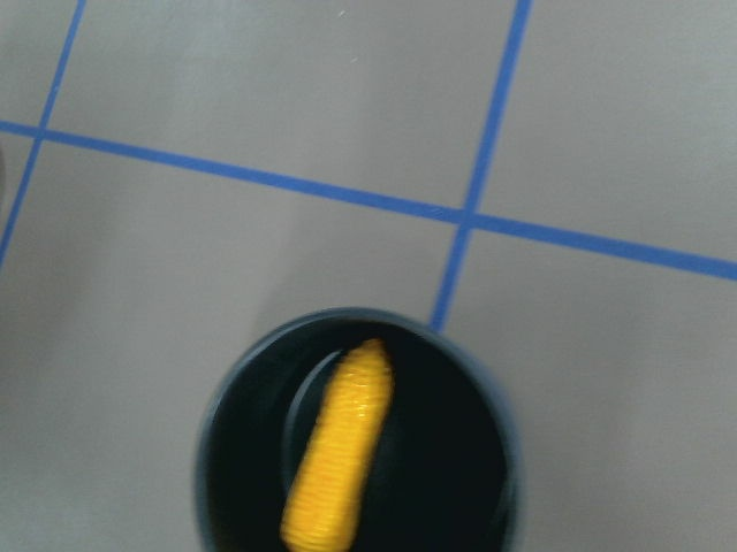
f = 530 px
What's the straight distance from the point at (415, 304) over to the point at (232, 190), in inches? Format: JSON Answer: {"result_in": 6.6}
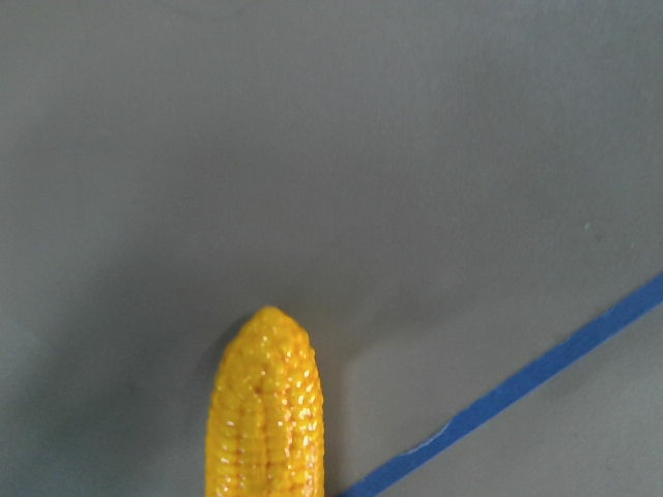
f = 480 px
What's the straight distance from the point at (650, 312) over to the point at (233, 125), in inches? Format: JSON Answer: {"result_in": 6.6}
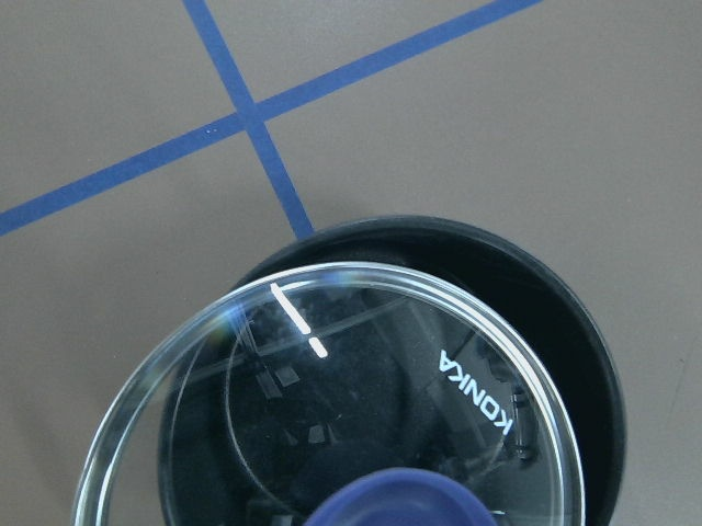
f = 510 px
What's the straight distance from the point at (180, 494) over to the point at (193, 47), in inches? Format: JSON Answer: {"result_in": 8.2}
